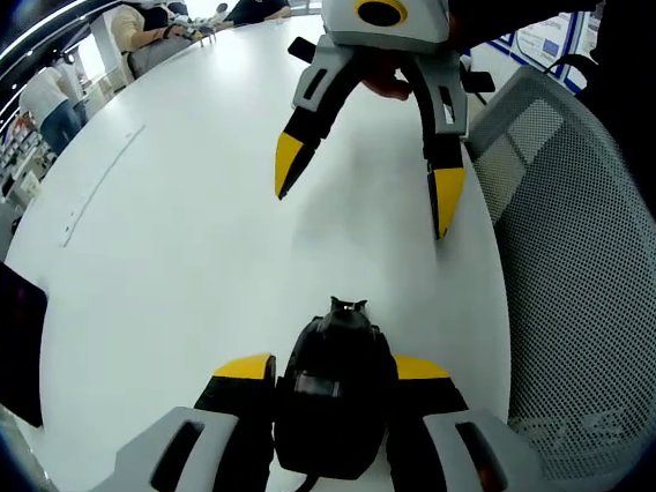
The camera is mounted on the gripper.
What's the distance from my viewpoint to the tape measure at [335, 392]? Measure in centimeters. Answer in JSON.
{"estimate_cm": 7.5}
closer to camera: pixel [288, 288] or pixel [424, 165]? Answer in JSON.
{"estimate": "pixel [288, 288]"}
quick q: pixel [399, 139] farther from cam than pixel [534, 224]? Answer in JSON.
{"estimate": true}
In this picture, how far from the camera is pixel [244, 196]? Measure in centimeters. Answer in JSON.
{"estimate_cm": 23.6}
